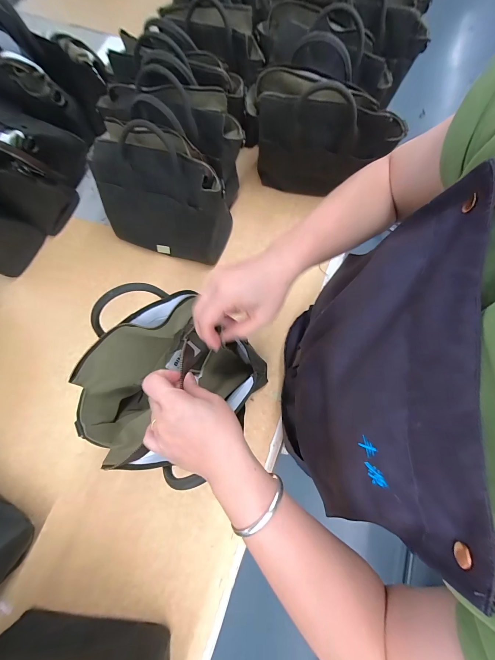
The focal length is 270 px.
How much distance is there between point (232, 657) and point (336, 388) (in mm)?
2093

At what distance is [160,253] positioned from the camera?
23.84 inches

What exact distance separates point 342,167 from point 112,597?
2.776 ft

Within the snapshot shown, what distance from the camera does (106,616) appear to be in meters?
0.43

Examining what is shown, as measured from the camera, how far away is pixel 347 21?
0.50 metres

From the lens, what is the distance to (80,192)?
2.278 ft

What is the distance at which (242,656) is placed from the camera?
1481 mm

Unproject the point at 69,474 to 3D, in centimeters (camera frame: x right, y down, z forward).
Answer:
(-32.6, 26.4, 50.3)

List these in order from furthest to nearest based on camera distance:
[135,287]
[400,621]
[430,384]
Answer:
[135,287]
[400,621]
[430,384]

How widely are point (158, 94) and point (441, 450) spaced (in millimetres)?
658

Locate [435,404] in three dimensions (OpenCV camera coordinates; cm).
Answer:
(11.3, 4.4, 16.4)

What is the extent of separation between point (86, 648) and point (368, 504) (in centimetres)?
44.7

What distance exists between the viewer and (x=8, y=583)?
454 millimetres

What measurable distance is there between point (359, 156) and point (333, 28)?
0.906 ft

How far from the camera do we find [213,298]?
27.5 centimetres

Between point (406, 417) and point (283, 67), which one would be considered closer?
point (406, 417)

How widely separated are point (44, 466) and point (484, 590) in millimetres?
629

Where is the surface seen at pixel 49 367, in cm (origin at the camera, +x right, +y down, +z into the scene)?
(-40.2, 7.5, 55.4)

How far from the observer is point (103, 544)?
1.533 ft

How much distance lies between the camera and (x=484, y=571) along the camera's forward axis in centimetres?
13.9

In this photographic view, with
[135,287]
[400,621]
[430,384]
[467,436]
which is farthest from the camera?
[135,287]

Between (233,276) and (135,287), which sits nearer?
(233,276)
